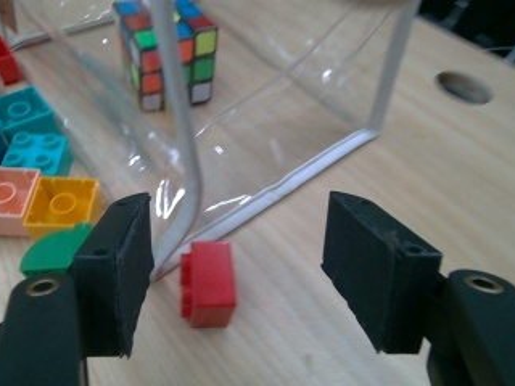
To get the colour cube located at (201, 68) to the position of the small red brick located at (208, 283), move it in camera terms 5 mm right, 127 mm down and 94 mm back.
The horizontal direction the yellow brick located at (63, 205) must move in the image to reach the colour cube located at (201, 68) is right.
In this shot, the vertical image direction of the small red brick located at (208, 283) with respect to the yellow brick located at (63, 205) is down.
